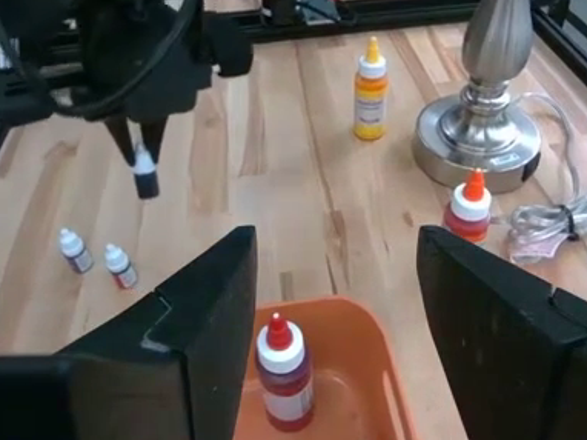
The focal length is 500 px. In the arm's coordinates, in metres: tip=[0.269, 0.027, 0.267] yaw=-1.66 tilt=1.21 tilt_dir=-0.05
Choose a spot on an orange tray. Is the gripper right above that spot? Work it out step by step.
Orange tray: at (361, 417)
Spot straight below the gripper: below the image
Error right in the image ≈ 0.002 m
Error up in the image ≈ 0.076 m
Image right, in the arm's axes = (cos(yaw), sin(yaw)) = (cos(-1.66), sin(-1.66)) = (-0.089, -0.996)
Image up, in the arm's axes = (-sin(yaw), cos(yaw)) = (0.996, -0.089)
Move = error right * image right + error up * image up = 0.002 * (-0.089, -0.996) + 0.076 * (0.996, -0.089) = (0.076, -0.009) m
New position = tip + move = (0.269, 0.027) + (0.076, -0.009) = (0.345, 0.018) m
Distance to move = sqrt(0.076^2 + (-0.009)^2) = 0.077 m
Lined up (within 0.02 m)? 0.077 >= 0.02, so no
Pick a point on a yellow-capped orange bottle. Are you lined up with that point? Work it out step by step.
Yellow-capped orange bottle: at (372, 68)
Spot straight below the gripper: below the image
Error right in the image ≈ 0.042 m
Error up in the image ≈ 0.380 m
Image right, in the arm's axes = (cos(yaw), sin(yaw)) = (cos(-1.66), sin(-1.66)) = (-0.089, -0.996)
Image up, in the arm's axes = (-sin(yaw), cos(yaw)) = (0.996, -0.089)
Move = error right * image right + error up * image up = 0.042 * (-0.089, -0.996) + 0.380 * (0.996, -0.089) = (0.375, -0.076) m
New position = tip + move = (0.269, 0.027) + (0.375, -0.076) = (0.644, -0.049) m
Distance to move = sqrt(0.375^2 + (-0.076)^2) = 0.383 m
Lined up (within 0.02 m)? 0.383 >= 0.02, so no
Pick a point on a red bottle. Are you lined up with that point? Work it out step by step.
Red bottle: at (283, 363)
Spot straight below the gripper: below the image
Error right in the image ≈ -0.040 m
Error up in the image ≈ 0.071 m
Image right, in the arm's axes = (cos(yaw), sin(yaw)) = (cos(-1.66), sin(-1.66)) = (-0.089, -0.996)
Image up, in the arm's axes = (-sin(yaw), cos(yaw)) = (0.996, -0.089)
Move = error right * image right + error up * image up = -0.040 * (-0.089, -0.996) + 0.071 * (0.996, -0.089) = (0.074, 0.034) m
New position = tip + move = (0.269, 0.027) + (0.074, 0.034) = (0.343, 0.061) m
Distance to move = sqrt(0.074^2 + 0.034^2) = 0.081 m
Lined up (within 0.02 m)? 0.081 >= 0.02, so no
